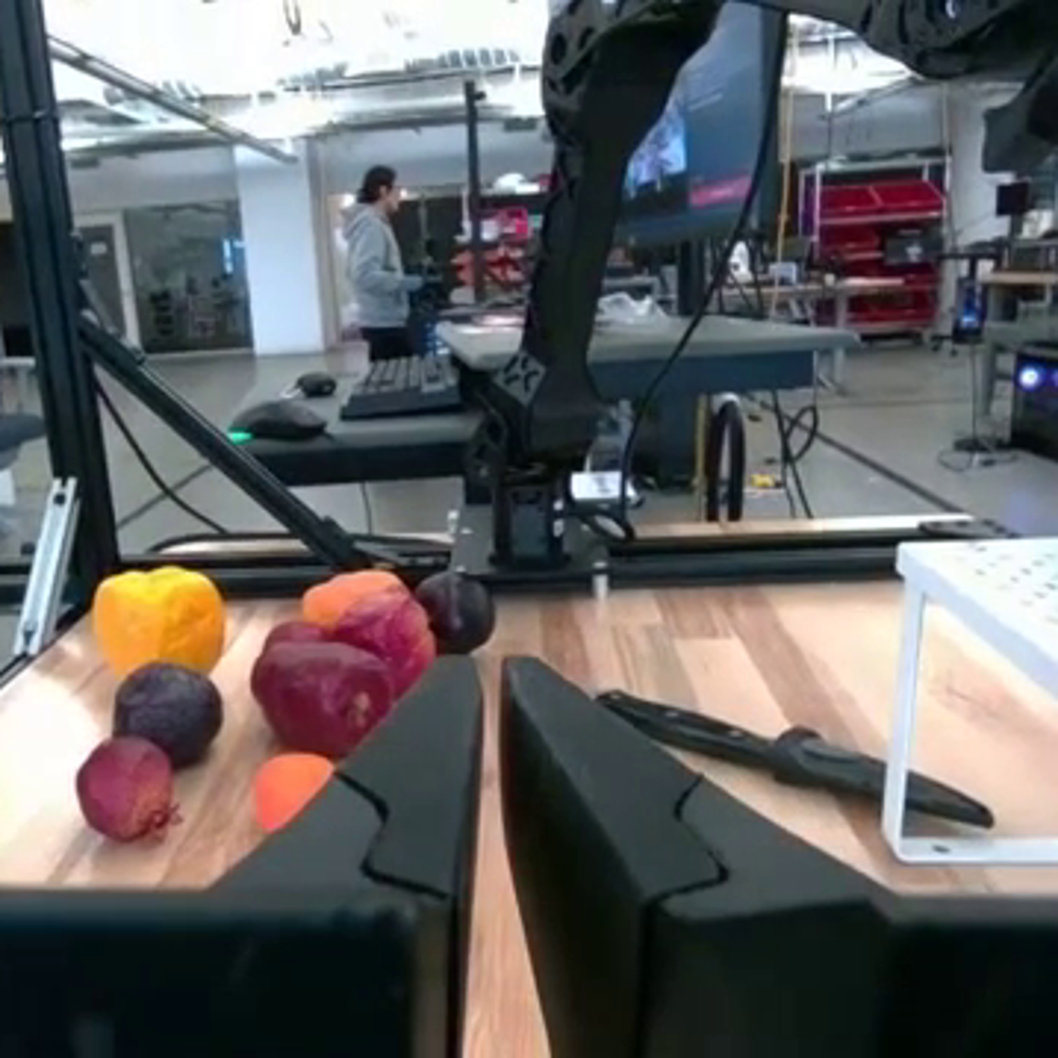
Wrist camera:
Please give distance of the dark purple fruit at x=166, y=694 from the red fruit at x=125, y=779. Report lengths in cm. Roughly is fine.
Looks like 7 centimeters.
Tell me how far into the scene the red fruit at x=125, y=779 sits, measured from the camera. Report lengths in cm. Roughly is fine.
45 centimeters, roughly.
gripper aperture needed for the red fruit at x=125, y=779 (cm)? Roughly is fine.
Around 4 centimeters, I'd say.
